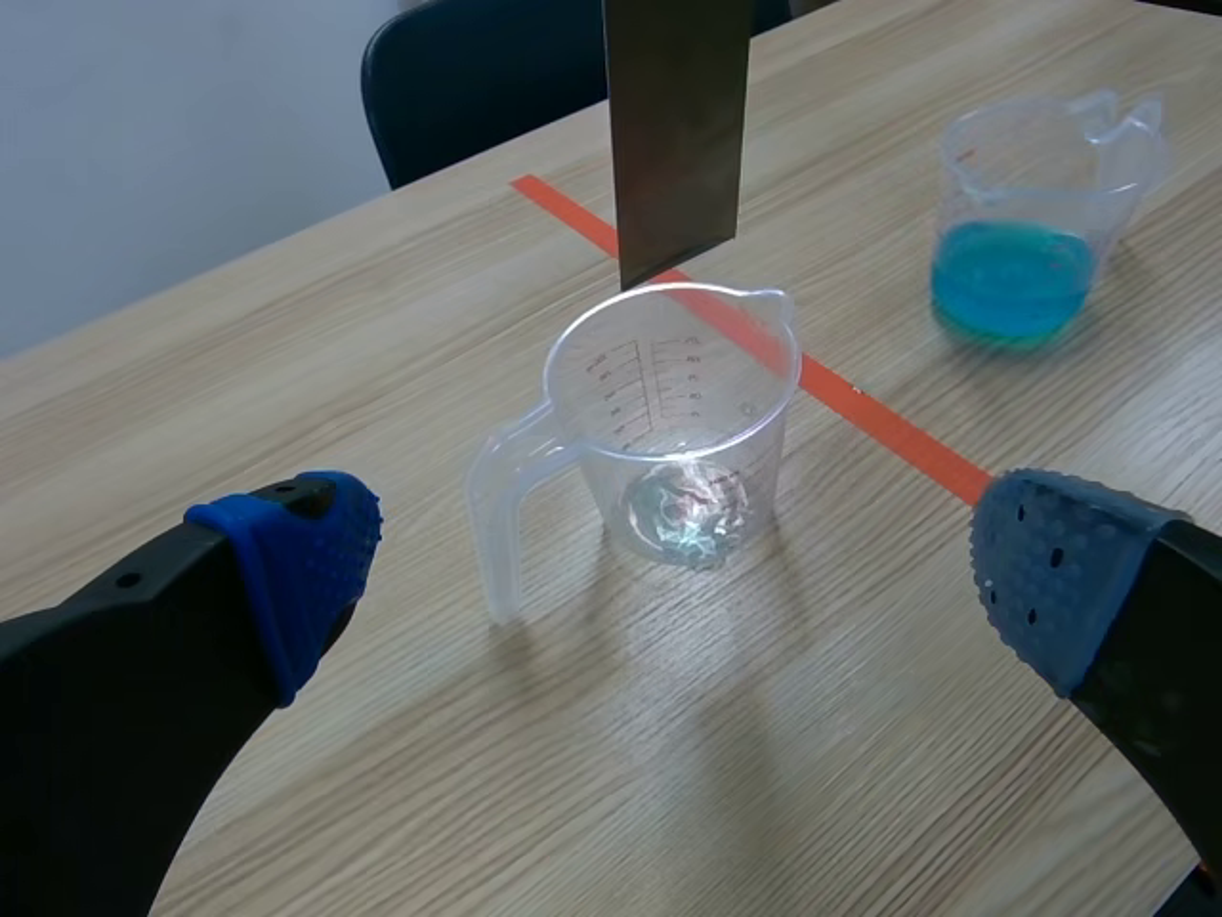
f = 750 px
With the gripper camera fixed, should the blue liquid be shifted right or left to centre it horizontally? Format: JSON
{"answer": "left"}

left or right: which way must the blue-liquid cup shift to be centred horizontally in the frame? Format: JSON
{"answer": "left"}

